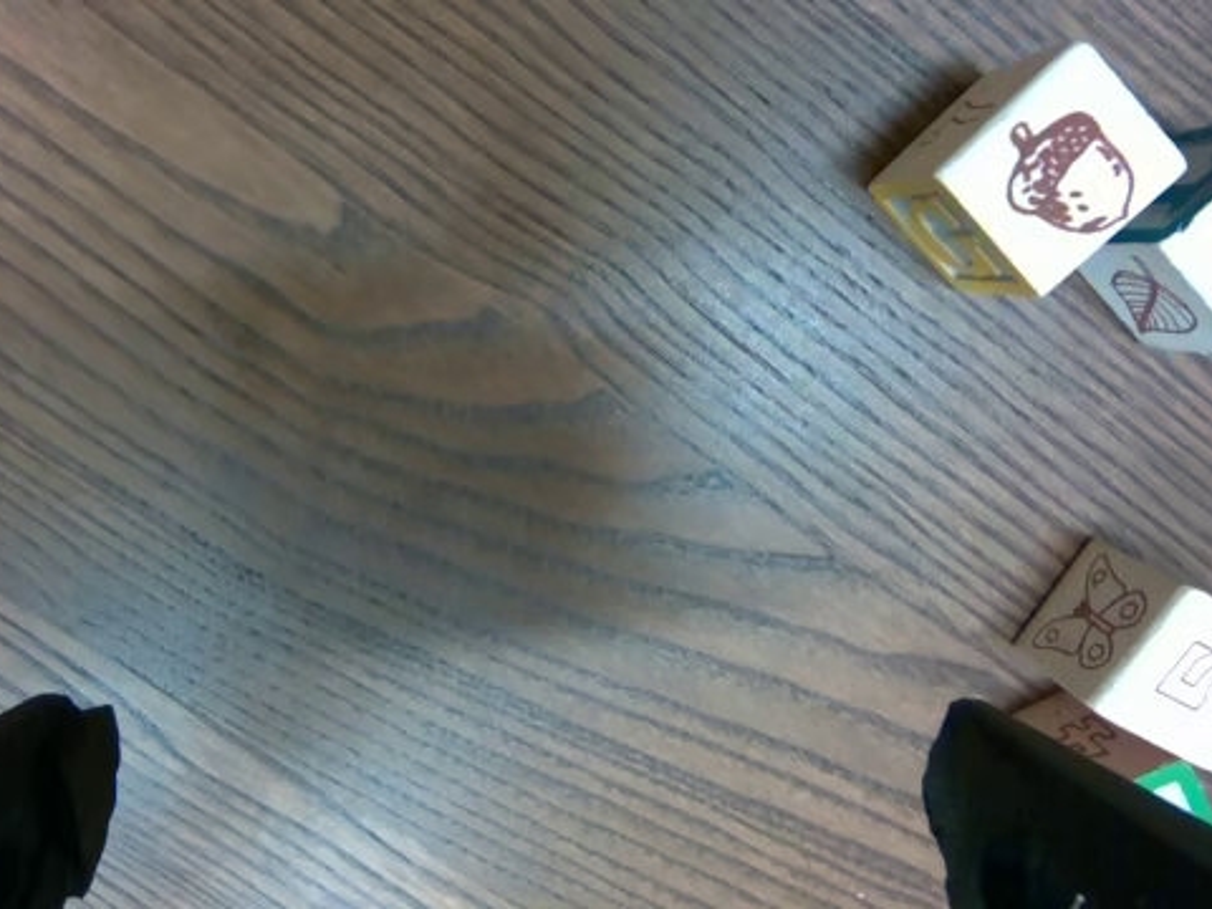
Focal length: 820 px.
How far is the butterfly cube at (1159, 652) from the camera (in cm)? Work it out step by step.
Real size ≈ 3.0 cm
Opposite edges: (1121, 725), (1194, 589)
Apparent size = √((1194 − 1121)² + (725 − 589)²) = 154 px
Distance = focal length × real size ÷ apparent size = 820 × 3.0 ÷ 154 = 16.0 cm
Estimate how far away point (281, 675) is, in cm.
19.7
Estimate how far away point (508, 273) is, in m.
0.174
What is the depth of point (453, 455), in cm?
18.4
